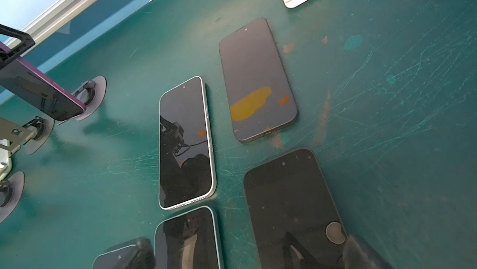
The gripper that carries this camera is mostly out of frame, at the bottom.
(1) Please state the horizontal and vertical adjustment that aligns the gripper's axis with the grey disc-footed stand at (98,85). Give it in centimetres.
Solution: Go 26.9 cm to the left and 3.5 cm down.
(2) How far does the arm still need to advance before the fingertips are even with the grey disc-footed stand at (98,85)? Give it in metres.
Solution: I'd say 0.334 m.
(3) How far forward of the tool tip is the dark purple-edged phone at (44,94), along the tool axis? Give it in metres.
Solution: 0.255 m from the fingertips.
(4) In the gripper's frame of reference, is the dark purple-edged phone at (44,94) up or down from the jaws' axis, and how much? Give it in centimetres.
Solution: Move 2.3 cm down.
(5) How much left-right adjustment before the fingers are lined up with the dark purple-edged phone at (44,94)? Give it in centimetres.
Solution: About 30.2 cm to the left.
